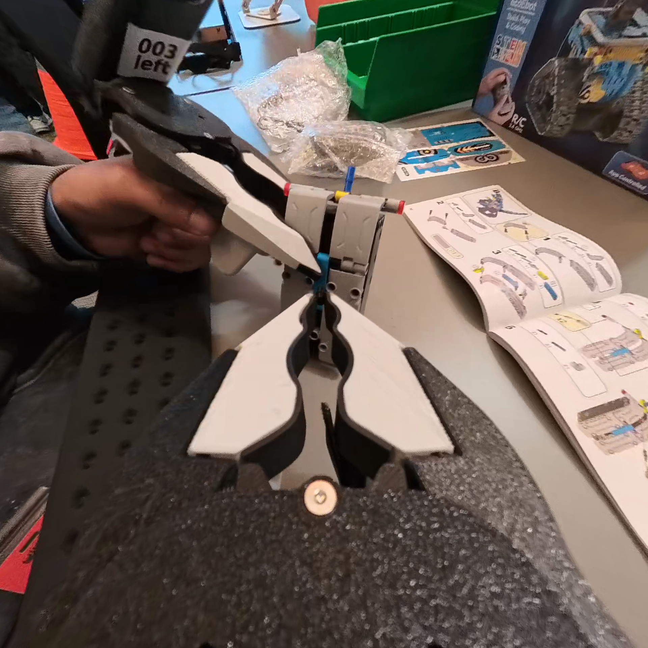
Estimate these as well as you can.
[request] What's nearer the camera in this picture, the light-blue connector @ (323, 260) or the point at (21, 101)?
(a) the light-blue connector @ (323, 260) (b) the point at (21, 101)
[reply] a
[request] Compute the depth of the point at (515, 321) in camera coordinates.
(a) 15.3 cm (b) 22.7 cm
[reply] b
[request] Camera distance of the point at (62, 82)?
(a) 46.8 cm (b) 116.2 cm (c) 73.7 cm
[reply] c
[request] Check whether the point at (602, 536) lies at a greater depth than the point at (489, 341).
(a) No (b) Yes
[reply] a
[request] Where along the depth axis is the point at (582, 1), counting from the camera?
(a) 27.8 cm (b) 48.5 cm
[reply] a
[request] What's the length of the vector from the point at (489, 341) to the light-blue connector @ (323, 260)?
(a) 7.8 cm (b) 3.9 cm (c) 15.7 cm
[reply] c
